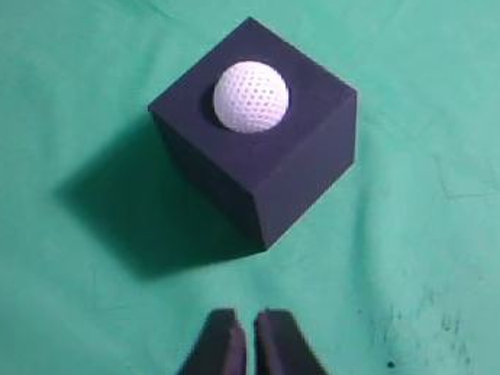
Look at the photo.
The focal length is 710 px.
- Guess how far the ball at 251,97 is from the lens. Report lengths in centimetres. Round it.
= 37
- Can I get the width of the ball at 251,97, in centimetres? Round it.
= 4
